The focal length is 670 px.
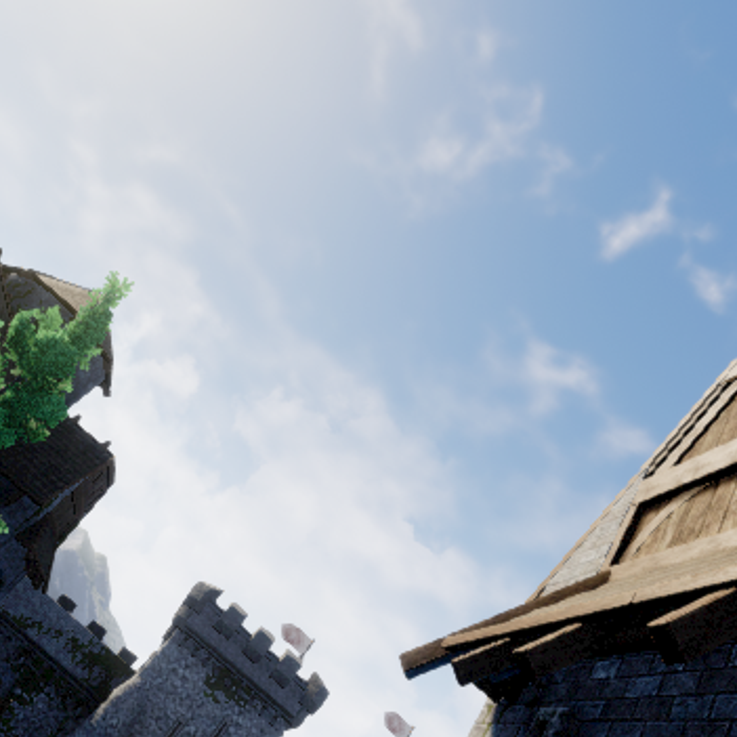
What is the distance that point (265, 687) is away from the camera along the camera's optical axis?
4510 centimetres

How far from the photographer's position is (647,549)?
6259 mm

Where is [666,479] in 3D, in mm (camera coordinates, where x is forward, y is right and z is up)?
(6765, 3077, -1161)

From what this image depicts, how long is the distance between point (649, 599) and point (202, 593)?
1831 inches

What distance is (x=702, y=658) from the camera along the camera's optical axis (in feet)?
14.5

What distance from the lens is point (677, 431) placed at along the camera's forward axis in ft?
24.3

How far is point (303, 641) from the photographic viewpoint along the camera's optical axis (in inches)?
2214

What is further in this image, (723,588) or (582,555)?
(582,555)

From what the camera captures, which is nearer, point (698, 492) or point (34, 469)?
point (698, 492)

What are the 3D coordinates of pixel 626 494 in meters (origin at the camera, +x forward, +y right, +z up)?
(7.33, 2.89, -1.42)

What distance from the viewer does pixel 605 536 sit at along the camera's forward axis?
275 inches

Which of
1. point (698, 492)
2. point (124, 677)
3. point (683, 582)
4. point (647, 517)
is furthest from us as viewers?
point (124, 677)

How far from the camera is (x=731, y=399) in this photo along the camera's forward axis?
7037 mm

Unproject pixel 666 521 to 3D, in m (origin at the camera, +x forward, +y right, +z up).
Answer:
(6.36, 2.90, -1.50)

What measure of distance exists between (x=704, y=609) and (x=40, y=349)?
14.9m

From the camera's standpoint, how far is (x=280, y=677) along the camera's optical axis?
45.3 m

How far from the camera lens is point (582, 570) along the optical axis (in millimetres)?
6876

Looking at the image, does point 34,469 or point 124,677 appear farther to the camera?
point 124,677

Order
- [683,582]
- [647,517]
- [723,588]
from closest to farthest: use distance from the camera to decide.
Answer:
[723,588], [683,582], [647,517]

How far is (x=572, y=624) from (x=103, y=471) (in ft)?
78.9

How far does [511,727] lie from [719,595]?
3239 millimetres

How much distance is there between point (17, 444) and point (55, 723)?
29.8m

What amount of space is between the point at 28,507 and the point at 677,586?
22.8 metres
